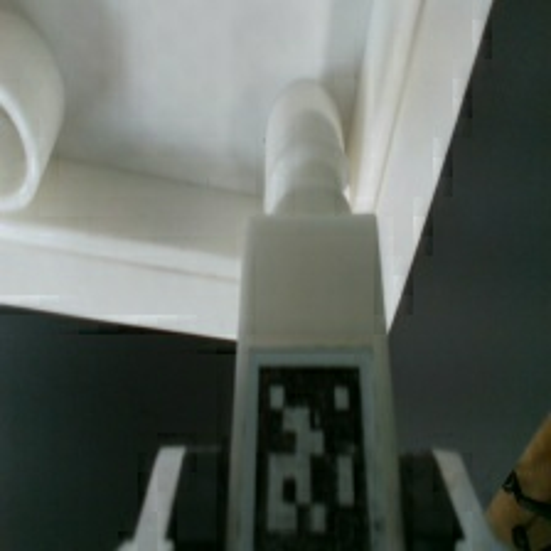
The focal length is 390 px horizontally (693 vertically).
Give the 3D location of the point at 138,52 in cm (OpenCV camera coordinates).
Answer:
(-5.4, -4.7, 14.9)

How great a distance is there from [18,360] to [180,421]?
0.09m

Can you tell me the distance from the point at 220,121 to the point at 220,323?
4.8cm

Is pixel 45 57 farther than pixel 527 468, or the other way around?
pixel 527 468

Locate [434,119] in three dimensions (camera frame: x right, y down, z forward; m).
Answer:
(0.054, -0.030, 0.136)

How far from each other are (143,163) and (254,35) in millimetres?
57

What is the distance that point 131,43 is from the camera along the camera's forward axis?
14.8 cm

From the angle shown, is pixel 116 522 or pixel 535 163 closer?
pixel 535 163

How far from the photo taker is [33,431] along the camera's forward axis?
0.24 meters

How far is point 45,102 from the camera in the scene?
13.8cm

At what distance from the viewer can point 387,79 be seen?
129 mm

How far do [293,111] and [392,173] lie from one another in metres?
0.04

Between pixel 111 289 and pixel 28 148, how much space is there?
4.2cm

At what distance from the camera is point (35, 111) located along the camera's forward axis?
5.24 inches

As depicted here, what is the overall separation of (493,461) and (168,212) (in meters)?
0.24

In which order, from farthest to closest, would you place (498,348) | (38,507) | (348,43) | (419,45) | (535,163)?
(38,507)
(498,348)
(535,163)
(348,43)
(419,45)

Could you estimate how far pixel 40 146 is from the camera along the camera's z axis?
135mm

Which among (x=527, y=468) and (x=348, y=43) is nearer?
(x=348, y=43)

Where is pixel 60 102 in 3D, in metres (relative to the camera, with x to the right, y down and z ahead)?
(-0.084, -0.036, 0.149)

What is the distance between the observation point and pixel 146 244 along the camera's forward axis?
0.495ft

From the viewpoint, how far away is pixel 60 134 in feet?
0.52

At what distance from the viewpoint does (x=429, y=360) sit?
0.23m

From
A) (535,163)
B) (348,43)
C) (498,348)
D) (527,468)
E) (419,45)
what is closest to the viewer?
(419,45)
